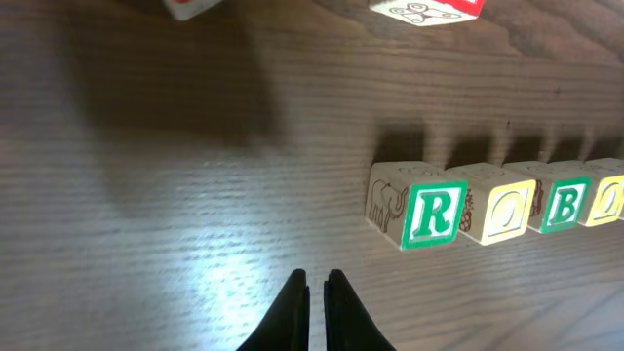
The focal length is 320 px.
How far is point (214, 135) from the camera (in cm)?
11.8
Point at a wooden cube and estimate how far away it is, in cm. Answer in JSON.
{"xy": [416, 195], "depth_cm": 12.4}
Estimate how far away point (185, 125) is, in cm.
11.4
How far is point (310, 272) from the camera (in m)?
0.154
